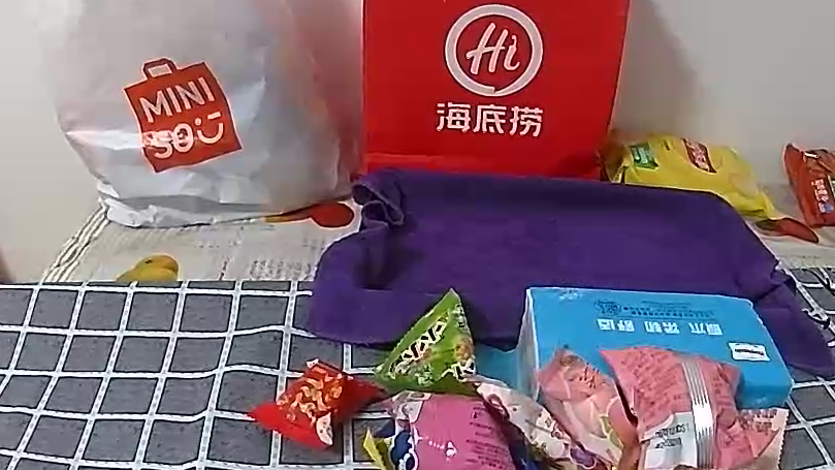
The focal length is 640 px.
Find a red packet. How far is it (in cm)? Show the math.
Position in the image: (323, 395)
Edges: (283, 436), (345, 373)
Size in pixels = √((345 - 283)² + (436 - 373)²) = 88 px
Physical size ≈ 5.1 cm
Distance from the camera = focal length · physical size / size in pixels = 640 · 5.1 / 88 = 37.1 cm
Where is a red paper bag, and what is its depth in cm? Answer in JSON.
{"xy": [489, 22], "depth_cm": 50.2}
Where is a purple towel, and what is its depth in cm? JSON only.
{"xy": [484, 236], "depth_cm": 54.5}
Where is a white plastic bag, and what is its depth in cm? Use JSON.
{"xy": [186, 91], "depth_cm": 46.1}
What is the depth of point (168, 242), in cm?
51.2
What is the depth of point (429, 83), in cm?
53.2
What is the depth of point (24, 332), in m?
0.374
